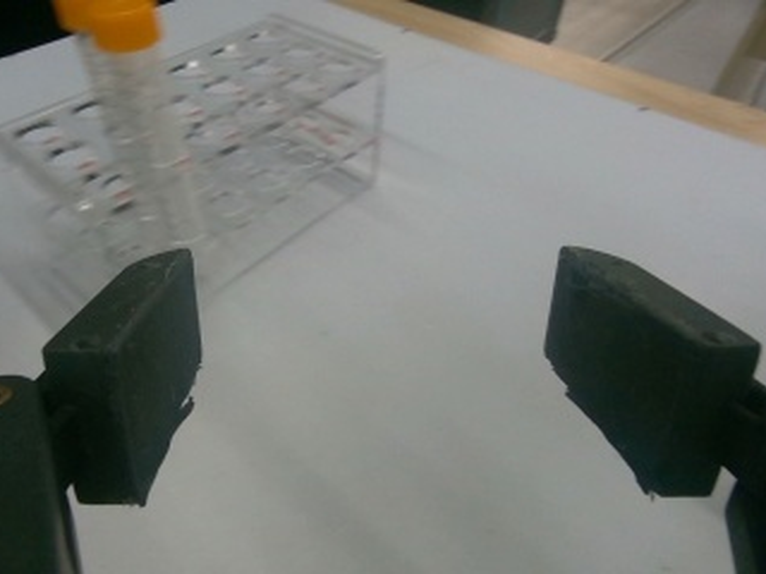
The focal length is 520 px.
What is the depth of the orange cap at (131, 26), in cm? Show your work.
Physical size ≈ 1.9 cm
Edge pixels: (89, 26), (156, 26)
Apparent size = 156 − 89 = 67 px
Depth = focal length × physical size ÷ apparent size = 520 × 1.9 ÷ 67 = 14.7 cm
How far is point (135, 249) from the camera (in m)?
0.193
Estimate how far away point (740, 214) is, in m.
0.275
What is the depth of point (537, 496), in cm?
17.6
